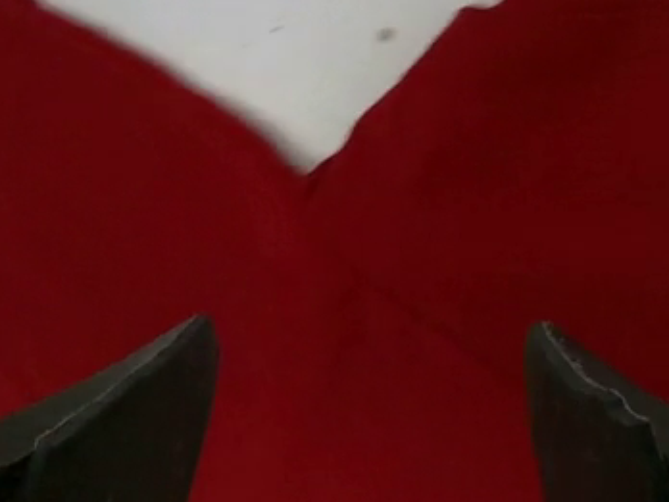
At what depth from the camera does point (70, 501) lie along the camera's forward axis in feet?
0.289

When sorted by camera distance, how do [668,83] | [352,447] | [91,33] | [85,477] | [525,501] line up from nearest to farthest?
[85,477] < [668,83] < [525,501] < [352,447] < [91,33]

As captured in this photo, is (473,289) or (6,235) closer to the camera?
(473,289)

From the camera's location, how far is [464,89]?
1.004 ft

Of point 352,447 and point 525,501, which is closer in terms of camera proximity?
point 525,501

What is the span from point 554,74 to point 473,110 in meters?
0.035

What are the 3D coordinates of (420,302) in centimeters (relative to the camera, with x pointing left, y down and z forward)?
(-3.7, 2.2, 32.4)

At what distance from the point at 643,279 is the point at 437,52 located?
0.124 metres

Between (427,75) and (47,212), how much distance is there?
22.6cm

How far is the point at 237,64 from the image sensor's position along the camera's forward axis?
1.180 feet

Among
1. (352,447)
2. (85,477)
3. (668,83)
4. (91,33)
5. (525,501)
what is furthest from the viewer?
(91,33)

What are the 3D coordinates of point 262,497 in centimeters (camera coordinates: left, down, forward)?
(3.5, 12.0, 37.1)

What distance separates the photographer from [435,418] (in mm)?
326

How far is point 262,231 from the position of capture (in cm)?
35.7

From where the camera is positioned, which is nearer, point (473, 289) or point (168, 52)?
point (473, 289)

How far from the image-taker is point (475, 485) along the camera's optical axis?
1.050 feet

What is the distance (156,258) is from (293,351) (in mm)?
88

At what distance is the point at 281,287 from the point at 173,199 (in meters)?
0.073

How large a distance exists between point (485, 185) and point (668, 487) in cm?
24.2

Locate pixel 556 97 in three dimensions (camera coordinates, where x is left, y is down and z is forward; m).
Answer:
(-0.087, -0.061, 0.290)

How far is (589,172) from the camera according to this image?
0.287m

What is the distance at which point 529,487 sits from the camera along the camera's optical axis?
1.017 feet

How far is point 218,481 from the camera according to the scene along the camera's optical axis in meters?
0.383
